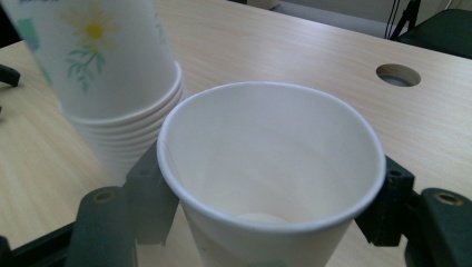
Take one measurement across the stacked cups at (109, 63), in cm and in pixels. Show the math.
Real size ≈ 6.2 cm
Endpoints: (56, 94), (163, 33)
Size in pixels = √((163 − 56)² + (94 − 33)²) = 123 px
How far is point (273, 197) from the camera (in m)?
0.126
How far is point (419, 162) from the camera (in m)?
0.212
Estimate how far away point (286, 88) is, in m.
0.097
